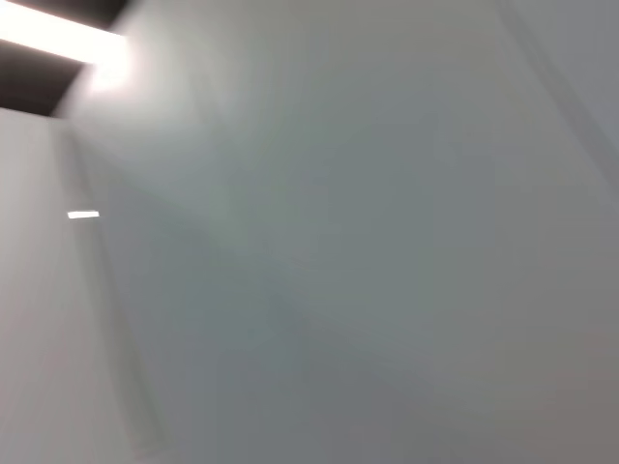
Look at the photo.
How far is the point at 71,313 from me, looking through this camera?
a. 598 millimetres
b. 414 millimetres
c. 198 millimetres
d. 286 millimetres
a
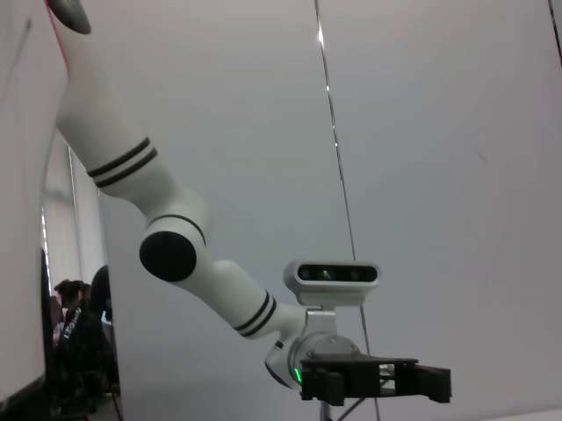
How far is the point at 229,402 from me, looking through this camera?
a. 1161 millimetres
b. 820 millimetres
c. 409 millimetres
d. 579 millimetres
b
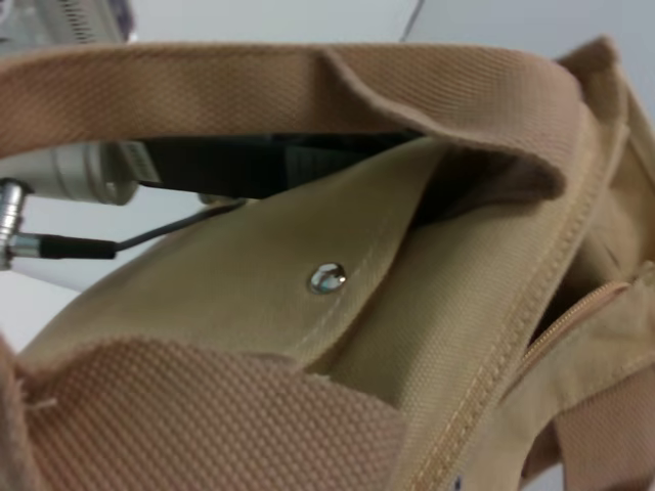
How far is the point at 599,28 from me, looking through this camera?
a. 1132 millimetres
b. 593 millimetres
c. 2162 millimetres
b
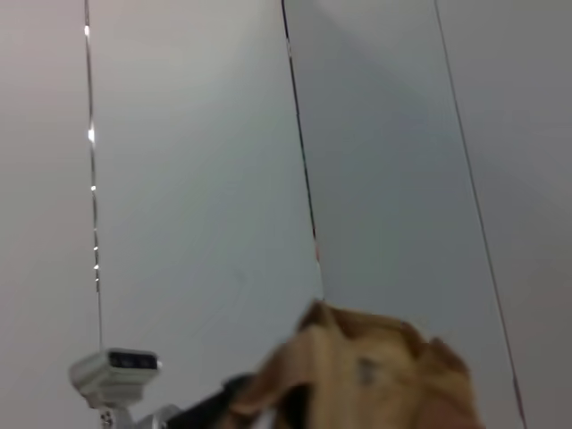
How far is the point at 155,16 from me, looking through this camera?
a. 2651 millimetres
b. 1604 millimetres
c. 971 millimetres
c
